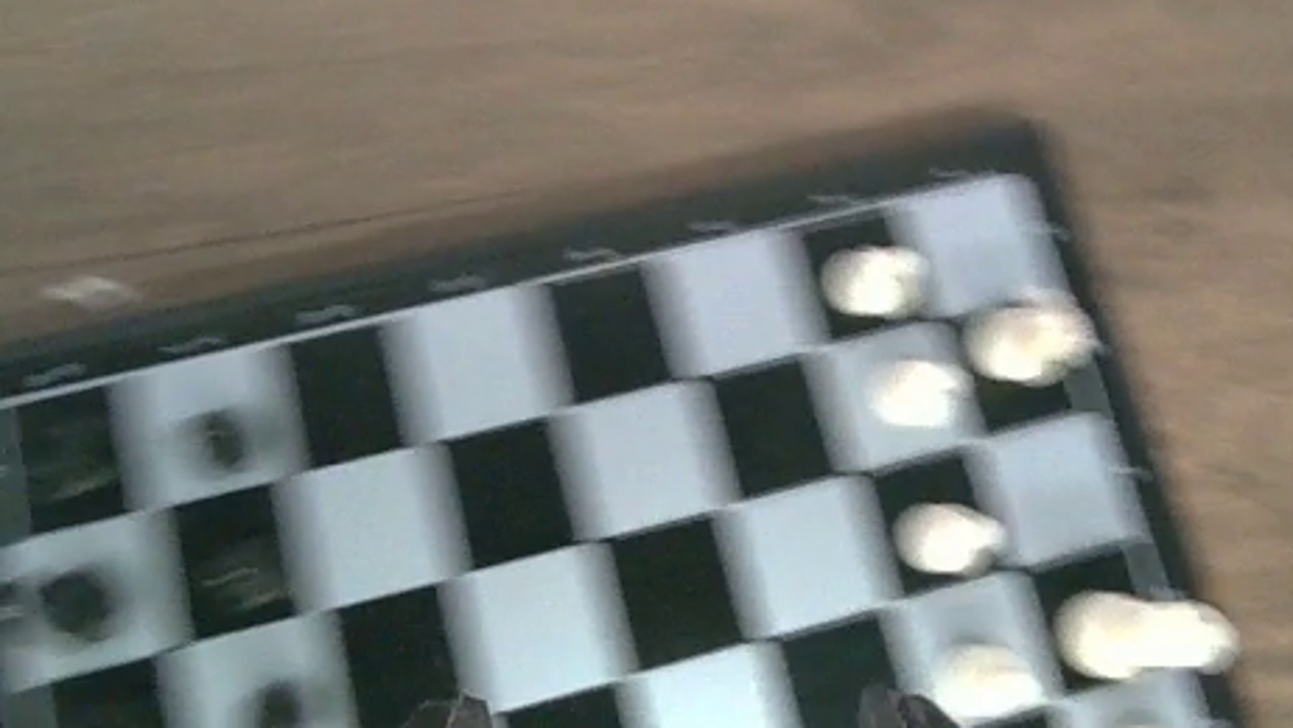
The range from the camera to the board at (583, 477) is 25.8 centimeters.
The span of the small pawn at (1112, 634) from edge to edge is 1.6 centimeters.
The whitish pawn at (874, 281) has a width of 1.7 centimeters.
At its longest, the whitish pawn at (874, 281) measures roughly 2.6 centimeters.
